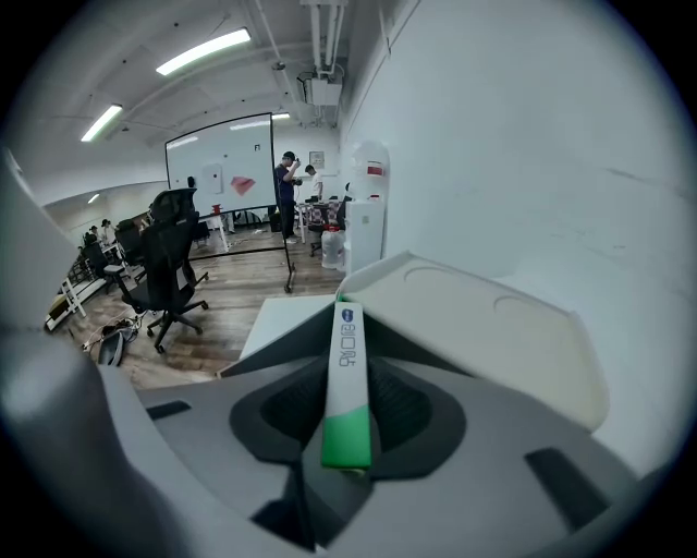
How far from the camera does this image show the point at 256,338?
0.570 ft

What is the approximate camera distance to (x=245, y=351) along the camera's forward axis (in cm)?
15.7

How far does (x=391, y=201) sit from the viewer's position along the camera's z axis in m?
1.059

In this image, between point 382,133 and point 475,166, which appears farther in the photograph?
point 382,133

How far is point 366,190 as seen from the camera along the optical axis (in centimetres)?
115.1

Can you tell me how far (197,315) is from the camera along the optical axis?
1194mm

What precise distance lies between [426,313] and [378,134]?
1.604 m

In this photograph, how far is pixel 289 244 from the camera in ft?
9.185

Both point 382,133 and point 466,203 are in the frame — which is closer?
point 466,203

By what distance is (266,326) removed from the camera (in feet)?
0.631

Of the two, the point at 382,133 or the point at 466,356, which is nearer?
the point at 466,356

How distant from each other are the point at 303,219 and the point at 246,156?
5.854 feet

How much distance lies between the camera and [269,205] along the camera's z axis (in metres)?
1.358

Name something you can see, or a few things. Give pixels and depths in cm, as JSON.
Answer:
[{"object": "package", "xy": [346, 381], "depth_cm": 8.9}, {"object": "cream lid", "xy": [479, 327], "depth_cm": 9.8}]

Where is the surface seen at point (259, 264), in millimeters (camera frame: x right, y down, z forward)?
(-1246, -166, 2146)

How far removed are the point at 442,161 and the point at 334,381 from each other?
0.765m

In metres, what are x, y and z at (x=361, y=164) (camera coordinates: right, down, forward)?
(0.093, -0.817, 1.060)

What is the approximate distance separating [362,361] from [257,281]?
6.357 ft
